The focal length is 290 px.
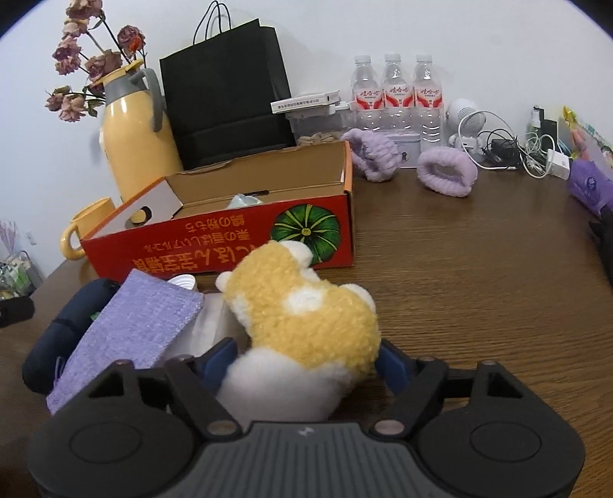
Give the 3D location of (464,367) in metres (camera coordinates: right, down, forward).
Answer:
(0.097, 0.057, 0.152)

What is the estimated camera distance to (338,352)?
0.122 m

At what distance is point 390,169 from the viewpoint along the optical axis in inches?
15.63

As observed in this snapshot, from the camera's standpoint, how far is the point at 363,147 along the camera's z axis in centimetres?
39.1

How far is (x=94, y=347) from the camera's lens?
15.9 centimetres

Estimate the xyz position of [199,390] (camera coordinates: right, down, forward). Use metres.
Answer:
(-0.030, 0.032, 0.072)

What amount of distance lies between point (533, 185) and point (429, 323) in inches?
15.51

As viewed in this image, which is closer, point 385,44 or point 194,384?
point 194,384

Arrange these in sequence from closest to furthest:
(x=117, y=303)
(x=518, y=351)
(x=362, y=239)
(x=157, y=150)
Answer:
(x=518, y=351) → (x=117, y=303) → (x=362, y=239) → (x=157, y=150)

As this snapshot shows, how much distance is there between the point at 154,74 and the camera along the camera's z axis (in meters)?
0.338

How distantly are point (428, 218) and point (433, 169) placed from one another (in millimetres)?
101

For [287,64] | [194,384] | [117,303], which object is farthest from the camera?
[287,64]

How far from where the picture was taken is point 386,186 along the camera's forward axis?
1.321 ft

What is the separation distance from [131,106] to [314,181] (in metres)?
0.361

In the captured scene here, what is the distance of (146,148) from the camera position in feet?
1.342

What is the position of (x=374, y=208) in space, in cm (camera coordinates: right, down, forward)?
(8.4, -8.5, 34.3)

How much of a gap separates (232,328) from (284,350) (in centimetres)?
4.6

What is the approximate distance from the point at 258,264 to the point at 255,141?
0.449m

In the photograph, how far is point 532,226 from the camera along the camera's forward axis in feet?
0.857

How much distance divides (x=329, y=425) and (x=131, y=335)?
15.4 cm

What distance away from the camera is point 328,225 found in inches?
8.93

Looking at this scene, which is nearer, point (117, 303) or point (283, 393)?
point (283, 393)
